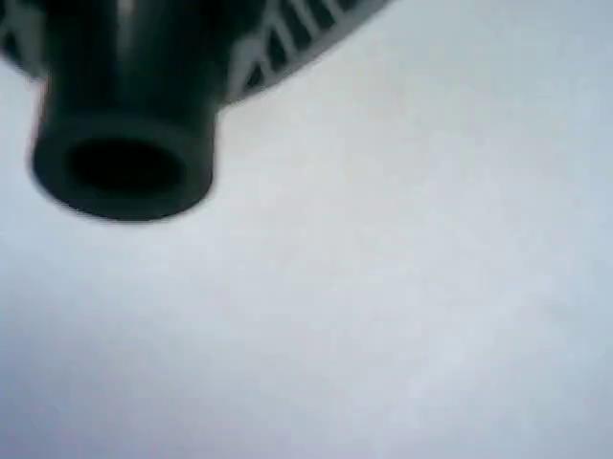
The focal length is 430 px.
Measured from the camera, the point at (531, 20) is 17.1 cm away.
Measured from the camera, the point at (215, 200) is 19.3 cm away.
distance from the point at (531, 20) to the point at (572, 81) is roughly 3.1 cm
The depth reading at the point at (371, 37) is 17.2 cm.
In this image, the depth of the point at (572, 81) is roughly 18.0 cm.
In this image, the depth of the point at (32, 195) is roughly 19.1 cm.
